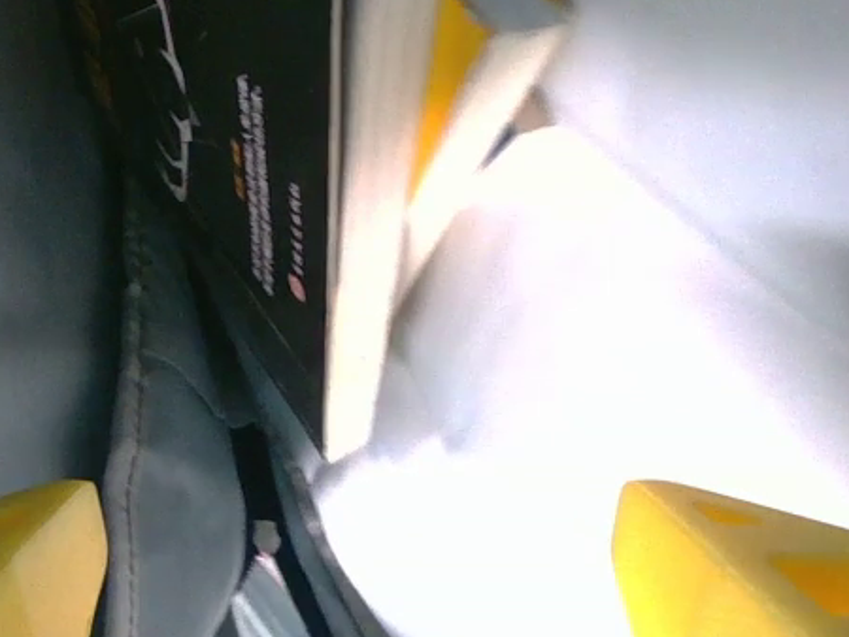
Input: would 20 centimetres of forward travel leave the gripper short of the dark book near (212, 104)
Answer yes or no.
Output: No.
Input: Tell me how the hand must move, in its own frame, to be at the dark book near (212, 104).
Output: Left by 3.2 centimetres, up by 2.6 centimetres, forward by 9.7 centimetres.
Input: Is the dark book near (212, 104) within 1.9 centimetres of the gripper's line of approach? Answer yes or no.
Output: No.
